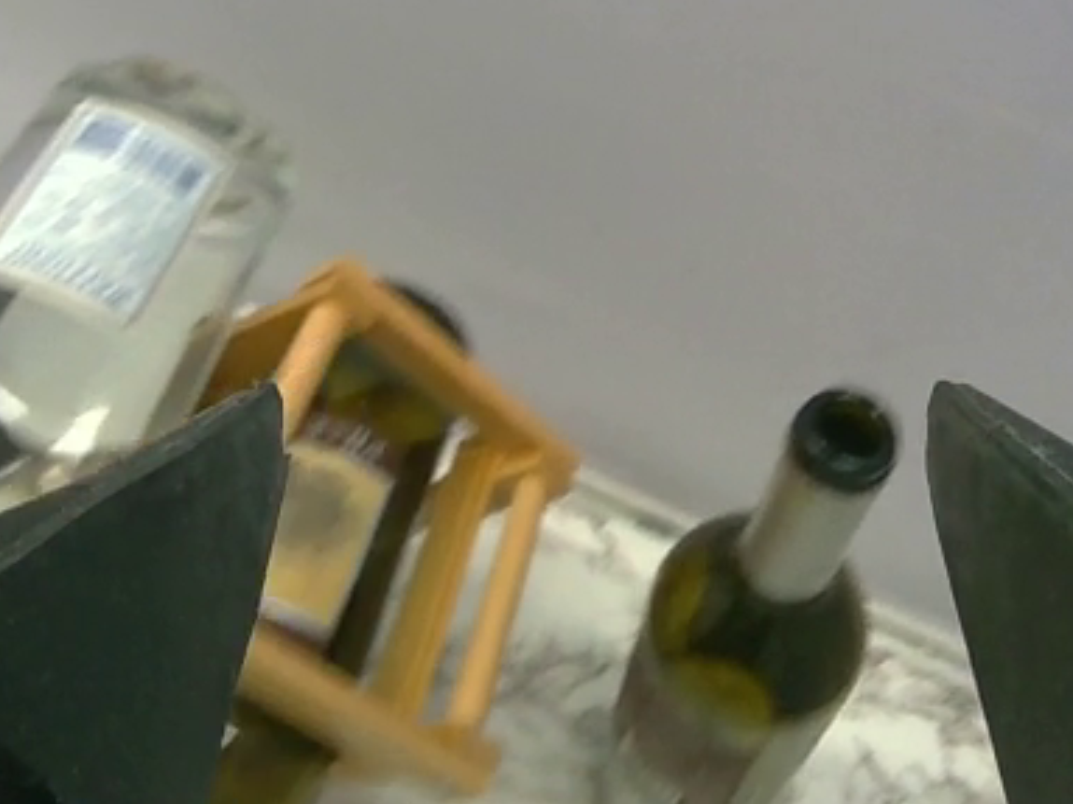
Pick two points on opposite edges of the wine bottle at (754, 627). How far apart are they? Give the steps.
Actual size ≈ 6.9 cm
Endpoints: (651, 595), (860, 660)
Apparent size = √((860 − 651)² + (660 − 595)²) = 219 px
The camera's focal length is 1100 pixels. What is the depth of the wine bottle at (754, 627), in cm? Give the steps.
Distance = focal length × actual size ÷ apparent size = 1100 × 6.9 ÷ 219 = 34.7 cm
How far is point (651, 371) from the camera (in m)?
0.54
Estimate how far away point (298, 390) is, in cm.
33.6
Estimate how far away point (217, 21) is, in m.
0.50
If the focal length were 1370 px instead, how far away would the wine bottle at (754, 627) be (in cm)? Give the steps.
Distance = focal length × actual size ÷ apparent size = 1370 × 6.9 ÷ 219 = 43.2 cm
